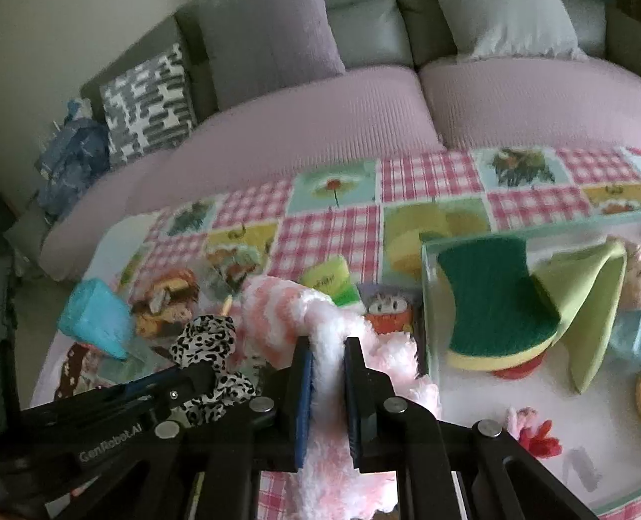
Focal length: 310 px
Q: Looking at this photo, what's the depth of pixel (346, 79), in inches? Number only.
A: 27.2
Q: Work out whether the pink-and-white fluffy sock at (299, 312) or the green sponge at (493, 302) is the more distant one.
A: green sponge
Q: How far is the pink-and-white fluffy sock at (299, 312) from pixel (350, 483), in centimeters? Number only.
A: 7.3
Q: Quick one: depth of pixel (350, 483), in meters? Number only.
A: 0.093
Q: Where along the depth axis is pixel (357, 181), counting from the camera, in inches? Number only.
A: 14.8
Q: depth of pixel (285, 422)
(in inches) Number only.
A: 2.8
